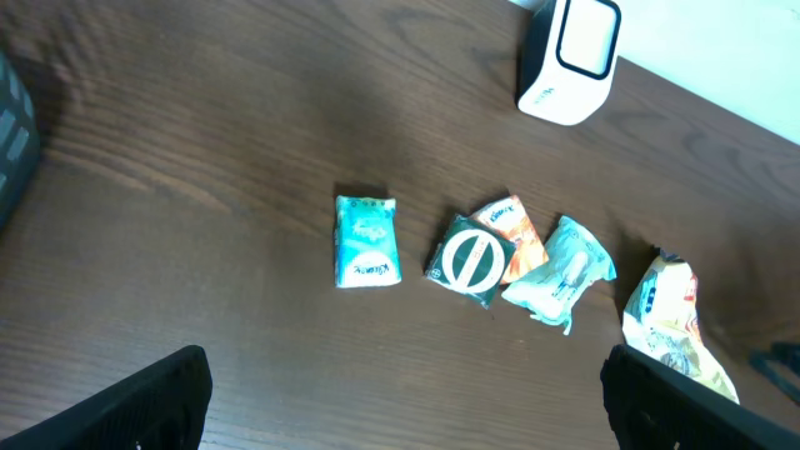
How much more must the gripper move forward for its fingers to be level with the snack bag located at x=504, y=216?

28.3 cm

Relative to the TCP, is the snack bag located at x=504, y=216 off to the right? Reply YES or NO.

YES

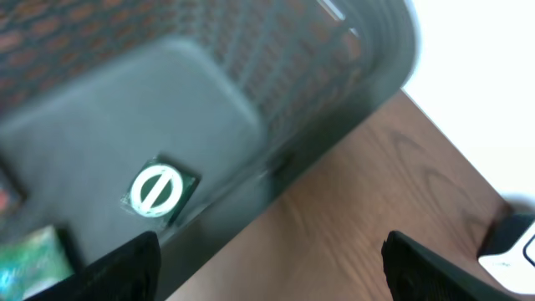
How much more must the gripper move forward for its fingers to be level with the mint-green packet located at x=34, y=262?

11.6 cm

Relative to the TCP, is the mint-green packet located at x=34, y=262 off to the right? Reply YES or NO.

NO

